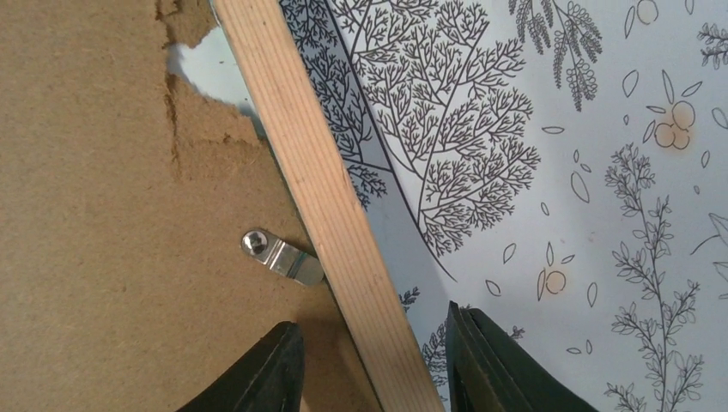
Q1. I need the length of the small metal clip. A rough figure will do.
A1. 24 millimetres

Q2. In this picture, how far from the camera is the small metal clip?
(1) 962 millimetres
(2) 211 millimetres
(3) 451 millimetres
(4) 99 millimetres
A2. (4)

